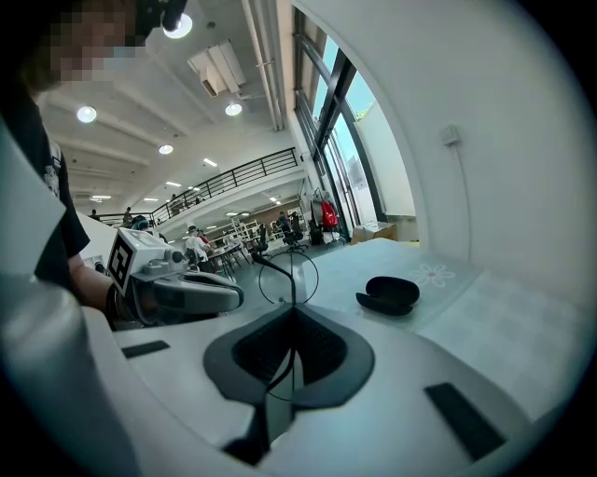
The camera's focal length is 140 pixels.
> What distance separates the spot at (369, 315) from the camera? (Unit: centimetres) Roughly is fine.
Close to 33 cm.
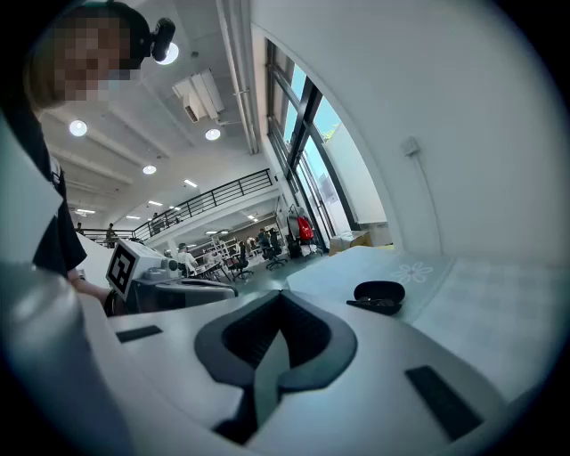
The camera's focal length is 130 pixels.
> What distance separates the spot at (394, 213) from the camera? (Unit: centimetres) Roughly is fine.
Close to 79 cm.
